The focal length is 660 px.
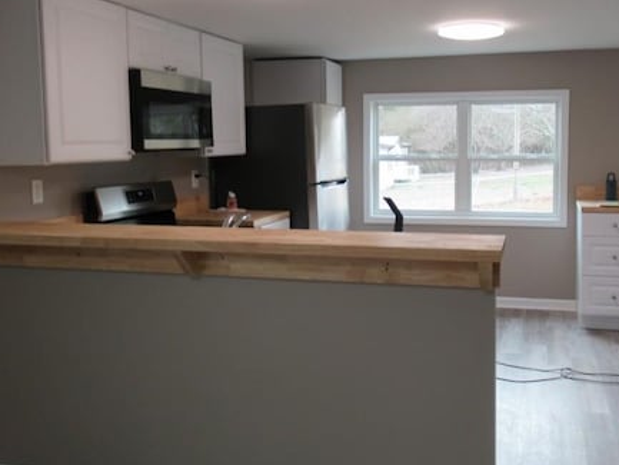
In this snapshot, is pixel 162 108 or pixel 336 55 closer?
pixel 162 108

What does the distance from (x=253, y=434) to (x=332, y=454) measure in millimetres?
309

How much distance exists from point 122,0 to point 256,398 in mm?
1983

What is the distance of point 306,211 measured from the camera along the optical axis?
4.70 metres

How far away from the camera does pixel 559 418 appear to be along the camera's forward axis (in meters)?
3.31

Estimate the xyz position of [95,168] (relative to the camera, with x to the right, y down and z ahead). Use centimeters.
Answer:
(-115, -35, 365)

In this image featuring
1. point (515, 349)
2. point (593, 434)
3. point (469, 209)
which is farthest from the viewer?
point (469, 209)

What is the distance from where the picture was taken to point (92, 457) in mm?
2766

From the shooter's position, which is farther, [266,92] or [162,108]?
[266,92]

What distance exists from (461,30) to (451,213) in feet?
6.84

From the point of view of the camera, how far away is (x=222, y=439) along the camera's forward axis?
2.56m

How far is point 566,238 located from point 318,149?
87.4 inches

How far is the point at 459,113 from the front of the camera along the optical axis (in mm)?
5450

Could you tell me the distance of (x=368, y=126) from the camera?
18.5 feet

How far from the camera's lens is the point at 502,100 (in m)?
5.32

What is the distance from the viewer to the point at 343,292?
7.59ft

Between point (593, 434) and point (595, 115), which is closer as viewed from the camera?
point (593, 434)

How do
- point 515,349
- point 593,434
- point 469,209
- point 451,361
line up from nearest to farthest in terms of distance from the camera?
1. point 451,361
2. point 593,434
3. point 515,349
4. point 469,209

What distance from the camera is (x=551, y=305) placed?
5.35 m

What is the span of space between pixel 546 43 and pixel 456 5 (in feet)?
5.59

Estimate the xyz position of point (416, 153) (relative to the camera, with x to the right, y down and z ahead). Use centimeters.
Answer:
(94, -69, 566)

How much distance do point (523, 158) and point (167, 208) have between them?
2.93m

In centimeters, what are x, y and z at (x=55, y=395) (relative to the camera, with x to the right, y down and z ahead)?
(-101, 65, 278)
